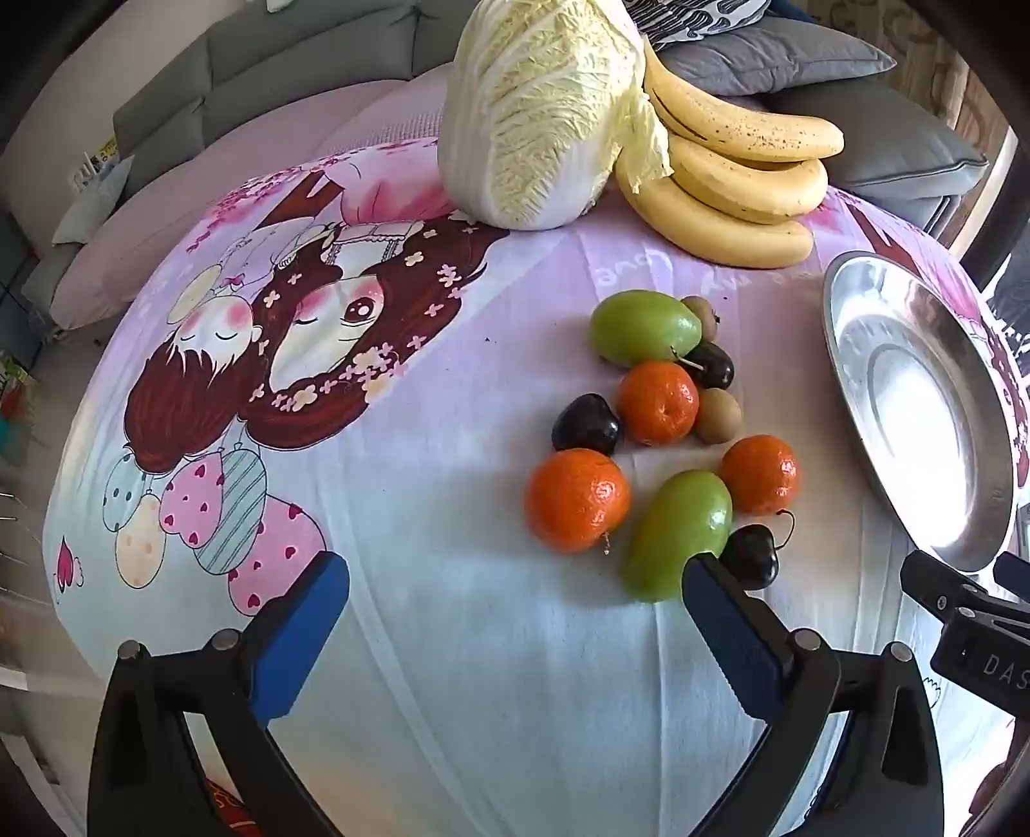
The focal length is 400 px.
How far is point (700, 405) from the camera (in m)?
0.167
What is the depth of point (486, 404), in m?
0.189
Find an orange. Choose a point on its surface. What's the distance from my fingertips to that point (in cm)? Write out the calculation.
Where the fingertips would meet: pixel (512, 545), depth ≈ 13.1 cm
Orange: pixel (577, 495), depth ≈ 13.5 cm
Ahead = object depth − fingertip depth = 13.5 − 13.1 = 0.4 cm
Right of the fingertips ≈ 2.3 cm
Down from the fingertips ≈ -1.6 cm
Distance = √(ahead² + right² + down²) = √(0.4² + 2.3² + (-1.6)²) = 2.8 cm
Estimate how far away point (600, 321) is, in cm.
17.8
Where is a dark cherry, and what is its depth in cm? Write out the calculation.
Location: (588, 422)
Edges: (556, 420), (621, 426)
Span in pixels = √((621 − 556)² + (426 − 420)²) = 65 px
Real span ≈ 2.8 cm
Depth = focal length × real span / span in pixels = 400 × 2.8 / 65 = 17.2 cm
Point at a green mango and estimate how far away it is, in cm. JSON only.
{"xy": [688, 518], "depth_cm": 13.4}
